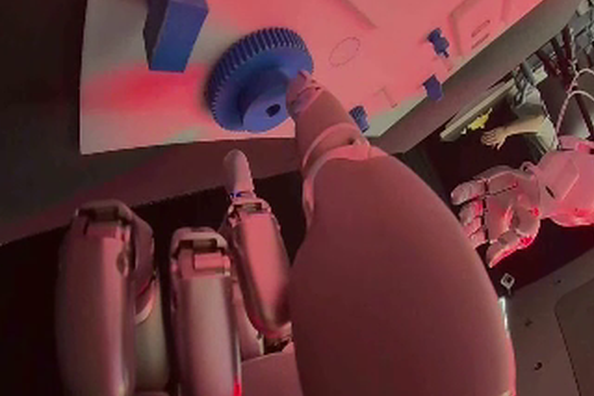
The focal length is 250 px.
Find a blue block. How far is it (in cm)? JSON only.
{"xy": [173, 10], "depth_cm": 5.3}
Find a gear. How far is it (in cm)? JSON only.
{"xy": [257, 80], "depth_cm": 11.5}
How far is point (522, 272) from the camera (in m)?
2.08
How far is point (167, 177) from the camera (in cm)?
18.4
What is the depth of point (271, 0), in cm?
9.5
